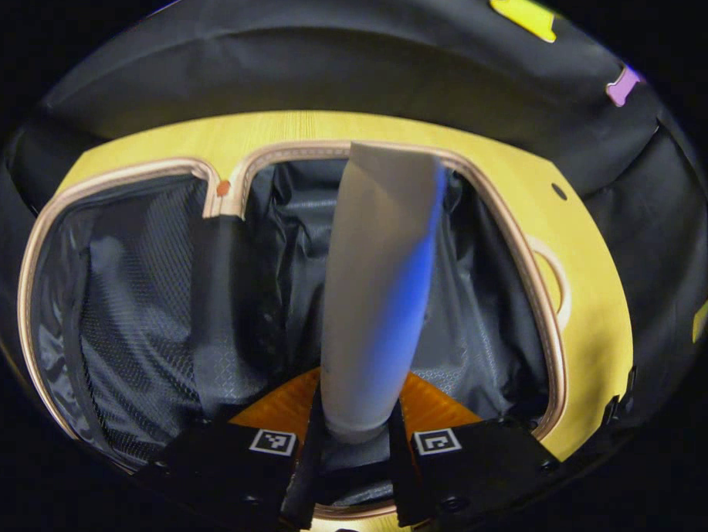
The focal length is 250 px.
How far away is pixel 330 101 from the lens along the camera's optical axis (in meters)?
0.27

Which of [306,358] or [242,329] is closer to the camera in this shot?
[242,329]

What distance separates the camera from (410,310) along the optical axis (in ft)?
0.22

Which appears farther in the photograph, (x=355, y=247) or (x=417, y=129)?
(x=417, y=129)

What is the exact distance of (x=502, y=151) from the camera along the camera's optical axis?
1.190ft

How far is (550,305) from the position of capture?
135mm

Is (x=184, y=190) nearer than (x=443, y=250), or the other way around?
(x=184, y=190)

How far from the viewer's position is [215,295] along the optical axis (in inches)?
4.07

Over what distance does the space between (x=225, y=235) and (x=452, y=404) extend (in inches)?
5.80

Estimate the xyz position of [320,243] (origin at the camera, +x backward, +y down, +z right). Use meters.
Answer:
(-0.193, -0.020, -0.027)

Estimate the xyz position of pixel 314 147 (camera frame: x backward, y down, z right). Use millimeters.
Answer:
(-167, -103, -31)

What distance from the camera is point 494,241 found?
0.17 meters

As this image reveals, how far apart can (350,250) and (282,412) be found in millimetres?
84

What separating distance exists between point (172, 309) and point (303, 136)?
0.869 ft

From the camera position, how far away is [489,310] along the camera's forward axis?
177 millimetres

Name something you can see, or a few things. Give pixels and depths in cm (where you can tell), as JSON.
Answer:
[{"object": "wooden table", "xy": [594, 308]}, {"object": "white tube", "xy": [377, 291], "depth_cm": 6.3}, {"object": "open suitcase", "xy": [547, 323], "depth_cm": 13.1}]

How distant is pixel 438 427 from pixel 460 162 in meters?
0.23

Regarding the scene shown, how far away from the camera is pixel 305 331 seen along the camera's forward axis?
0.16 meters
